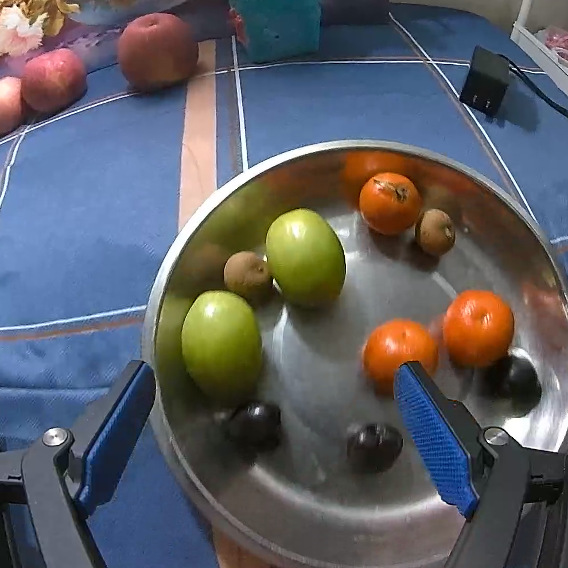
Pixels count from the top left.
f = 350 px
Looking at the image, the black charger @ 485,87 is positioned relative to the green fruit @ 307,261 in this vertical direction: up.
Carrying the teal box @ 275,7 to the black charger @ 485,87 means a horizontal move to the right in the frame.
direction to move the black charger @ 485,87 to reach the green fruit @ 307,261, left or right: left
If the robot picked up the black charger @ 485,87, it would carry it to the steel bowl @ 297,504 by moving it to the left in the frame.
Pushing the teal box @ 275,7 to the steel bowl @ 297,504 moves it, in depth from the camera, closer
